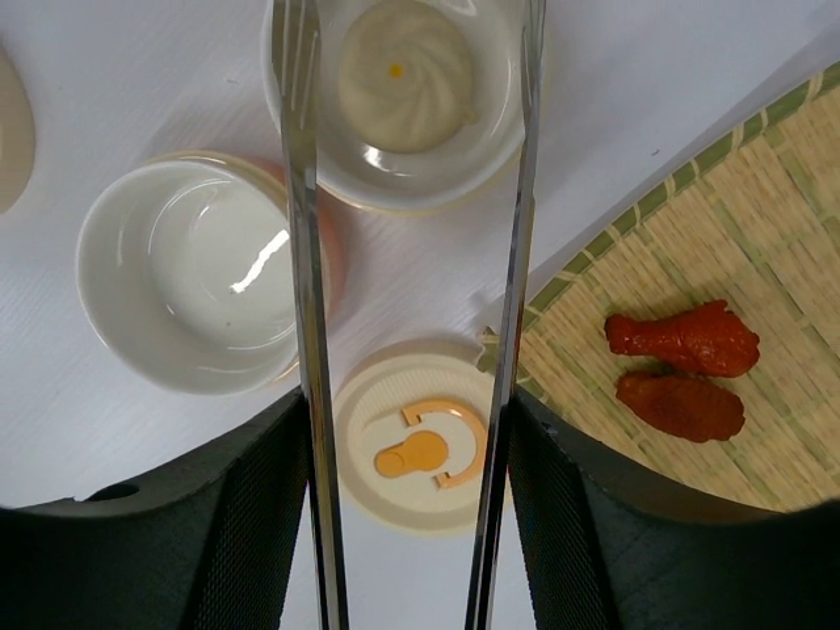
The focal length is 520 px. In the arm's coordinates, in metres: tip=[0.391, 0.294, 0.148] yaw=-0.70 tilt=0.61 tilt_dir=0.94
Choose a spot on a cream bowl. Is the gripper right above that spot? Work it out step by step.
Cream bowl: pixel (185, 282)
Where the gripper would land: (423, 292)
Offset right in the picture: about -0.125 m
Offset up in the picture: about 0.006 m
Picture right, in the arm's axes = (cos(yaw), sin(yaw)) = (cos(-0.70), sin(-0.70)) = (0.765, -0.644)
Picture up, in the arm's axes = (-sin(yaw), cos(yaw)) = (0.644, 0.765)
Move = offset right * picture right + offset up * picture up = -0.125 * (0.765, -0.644) + 0.006 * (0.644, 0.765) = (-0.092, 0.085) m
New position = tip + move = (0.391, 0.294) + (-0.092, 0.085) = (0.299, 0.379) m
Distance to move = sqrt((-0.092)^2 + 0.085^2) = 0.125 m
Lined up (within 0.02 m)? 0.125 >= 0.02, so no
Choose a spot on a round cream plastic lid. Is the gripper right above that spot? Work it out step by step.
Round cream plastic lid: pixel (412, 407)
Where the gripper would land: (423, 292)
Offset right in the picture: about -0.004 m
Offset up in the picture: about -0.060 m
Picture right, in the arm's axes = (cos(yaw), sin(yaw)) = (cos(-0.70), sin(-0.70)) = (0.765, -0.644)
Picture up, in the arm's axes = (-sin(yaw), cos(yaw)) = (0.644, 0.765)
Move = offset right * picture right + offset up * picture up = -0.004 * (0.765, -0.644) + (-0.060) * (0.644, 0.765) = (-0.042, -0.043) m
New position = tip + move = (0.391, 0.294) + (-0.042, -0.043) = (0.349, 0.251) m
Distance to move = sqrt((-0.042)^2 + (-0.043)^2) = 0.060 m
Lined up (within 0.02 m)? 0.060 >= 0.02, so no
